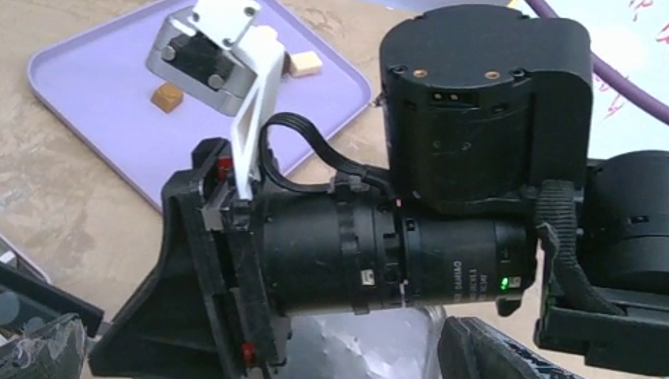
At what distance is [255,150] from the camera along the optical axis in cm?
23.4

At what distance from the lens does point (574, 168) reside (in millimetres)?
200

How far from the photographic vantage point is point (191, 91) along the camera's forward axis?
0.23 m

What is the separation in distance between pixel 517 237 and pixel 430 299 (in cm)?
4.3

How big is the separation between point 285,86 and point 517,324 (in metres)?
0.34

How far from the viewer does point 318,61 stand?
0.65 metres

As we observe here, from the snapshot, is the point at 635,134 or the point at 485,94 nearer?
the point at 485,94

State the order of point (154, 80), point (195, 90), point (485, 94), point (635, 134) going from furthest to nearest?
point (635, 134)
point (154, 80)
point (195, 90)
point (485, 94)

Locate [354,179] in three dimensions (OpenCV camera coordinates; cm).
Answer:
(0.8, -0.4, 24.8)

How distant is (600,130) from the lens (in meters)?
0.71

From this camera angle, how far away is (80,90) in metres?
0.51

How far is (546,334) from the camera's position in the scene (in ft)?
0.71

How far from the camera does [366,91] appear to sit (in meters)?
0.67

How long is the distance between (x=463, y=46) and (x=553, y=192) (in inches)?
2.26

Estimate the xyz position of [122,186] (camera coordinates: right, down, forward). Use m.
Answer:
(-0.172, -0.003, 0.474)

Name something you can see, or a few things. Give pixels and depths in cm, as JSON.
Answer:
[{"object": "tray", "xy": [112, 119], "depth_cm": 50.4}]

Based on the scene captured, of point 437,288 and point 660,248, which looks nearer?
point 660,248

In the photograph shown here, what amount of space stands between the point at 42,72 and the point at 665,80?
2.157 feet
